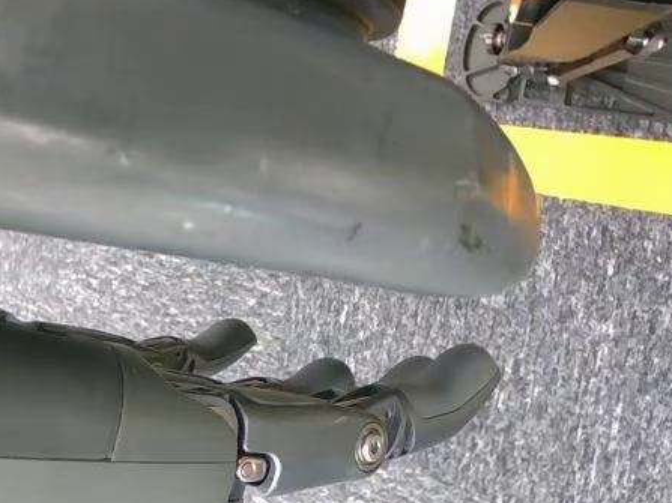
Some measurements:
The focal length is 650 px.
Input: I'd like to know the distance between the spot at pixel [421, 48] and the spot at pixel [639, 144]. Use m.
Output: Around 0.209 m.
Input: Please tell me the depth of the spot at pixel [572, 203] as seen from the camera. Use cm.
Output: The camera is 53.0 cm from the spot at pixel [572, 203].
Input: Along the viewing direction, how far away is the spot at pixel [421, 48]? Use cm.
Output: About 59.3 cm from the camera.
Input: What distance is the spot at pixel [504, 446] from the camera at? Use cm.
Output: I'd estimate 57.4 cm.
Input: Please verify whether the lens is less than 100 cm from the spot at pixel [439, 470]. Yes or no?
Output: yes
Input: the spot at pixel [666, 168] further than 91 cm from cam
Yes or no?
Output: no
